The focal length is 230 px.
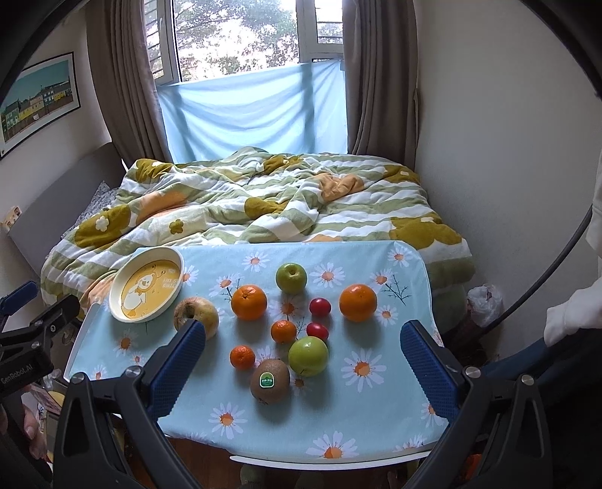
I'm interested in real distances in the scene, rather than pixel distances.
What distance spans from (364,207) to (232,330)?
0.721 meters

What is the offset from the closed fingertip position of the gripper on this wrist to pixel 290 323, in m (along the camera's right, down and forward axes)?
(-0.016, 0.058, 0.194)

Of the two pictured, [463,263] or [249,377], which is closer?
[249,377]

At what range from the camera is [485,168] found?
24.03 inches

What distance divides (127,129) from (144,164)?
0.509 m

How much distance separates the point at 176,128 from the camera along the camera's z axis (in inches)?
52.52

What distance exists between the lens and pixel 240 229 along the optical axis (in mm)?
840

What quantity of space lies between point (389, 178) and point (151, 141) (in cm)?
155.2

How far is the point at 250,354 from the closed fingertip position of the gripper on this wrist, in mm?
204

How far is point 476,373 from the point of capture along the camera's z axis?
61mm

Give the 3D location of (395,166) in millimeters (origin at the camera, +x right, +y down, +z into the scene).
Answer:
(509, -493, 1111)

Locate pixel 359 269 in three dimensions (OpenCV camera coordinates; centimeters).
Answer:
(10.9, 2.2, 42.5)

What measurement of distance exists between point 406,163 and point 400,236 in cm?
92.0

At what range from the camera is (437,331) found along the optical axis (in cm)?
27.0

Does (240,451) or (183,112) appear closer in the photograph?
(240,451)

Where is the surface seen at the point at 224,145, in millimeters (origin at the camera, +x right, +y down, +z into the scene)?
(-550, -806, 1467)

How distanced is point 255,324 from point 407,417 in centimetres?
27.2

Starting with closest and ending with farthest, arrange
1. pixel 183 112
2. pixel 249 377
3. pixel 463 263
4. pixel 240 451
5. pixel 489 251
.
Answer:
pixel 240 451 < pixel 249 377 < pixel 463 263 < pixel 489 251 < pixel 183 112

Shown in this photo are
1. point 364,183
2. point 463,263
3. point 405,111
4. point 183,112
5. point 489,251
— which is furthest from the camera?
point 183,112

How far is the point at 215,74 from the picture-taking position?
3.644 feet

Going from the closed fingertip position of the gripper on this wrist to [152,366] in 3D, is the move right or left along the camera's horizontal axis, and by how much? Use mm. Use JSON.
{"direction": "left", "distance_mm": 58}

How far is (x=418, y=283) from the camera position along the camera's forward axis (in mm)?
375

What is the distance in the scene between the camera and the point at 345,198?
942 mm

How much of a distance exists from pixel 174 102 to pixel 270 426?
1.838 m

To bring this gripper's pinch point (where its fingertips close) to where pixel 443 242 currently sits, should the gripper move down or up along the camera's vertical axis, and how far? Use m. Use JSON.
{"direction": "up", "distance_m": 0.078}

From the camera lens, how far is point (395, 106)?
1104 mm
